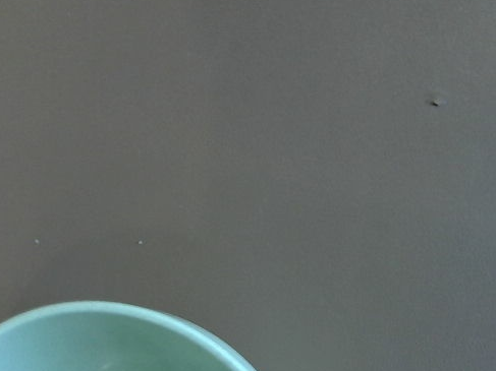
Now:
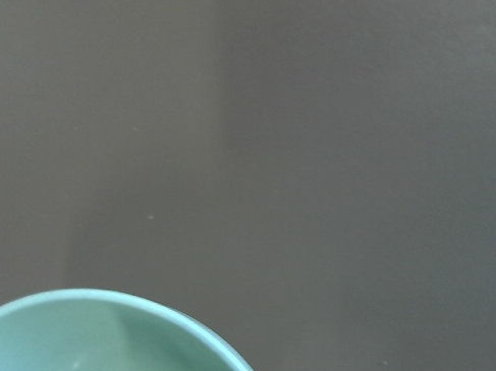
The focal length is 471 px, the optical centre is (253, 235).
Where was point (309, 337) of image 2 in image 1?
[62, 197]
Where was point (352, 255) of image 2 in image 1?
[134, 107]
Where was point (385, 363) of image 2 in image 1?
[139, 241]
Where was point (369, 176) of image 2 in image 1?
[175, 15]
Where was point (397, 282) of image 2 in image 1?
[175, 148]
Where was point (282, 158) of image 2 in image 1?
out of view
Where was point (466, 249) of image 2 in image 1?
[259, 124]
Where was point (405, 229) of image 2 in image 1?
[200, 87]
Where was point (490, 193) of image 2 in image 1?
[301, 63]
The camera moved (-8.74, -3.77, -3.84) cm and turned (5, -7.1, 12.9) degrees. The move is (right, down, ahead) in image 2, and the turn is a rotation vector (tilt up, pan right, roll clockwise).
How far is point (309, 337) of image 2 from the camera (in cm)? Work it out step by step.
Match in image 1: (62, 197)
Lens distortion: small
Without the rotation = (62, 197) rotated by (-5, 7.1, -12.9) degrees = (128, 274)
Parallax in x = 128 - 309 = -181 px
Pixels from centre = 128 - 253 = -125 px
Depth = (focal length * move right - pixels from centre * move ahead) / parallax = (471 * (-8.74) - (-125) * (-3.84)) / (-181) = (-4116.54 - 480) / (-181) = -4596.54 / (-181) = 25.4 cm
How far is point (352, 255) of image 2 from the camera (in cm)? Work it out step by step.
Match in image 1: (134, 107)
Lens distortion: small
Without the rotation = (134, 107) rotated by (-5, 7.1, -12.9) degrees = (176, 175)
Parallax in x = 176 - 352 = -176 px
Pixels from centre = 176 - 253 = -77 px
Depth = (focal length * move right - pixels from centre * move ahead) / parallax = (471 * (-8.74) - (-77) * (-3.84)) / (-176) = (-4116.54 - 295.68) / (-176) = -4412.22 / (-176) = 25.1 cm
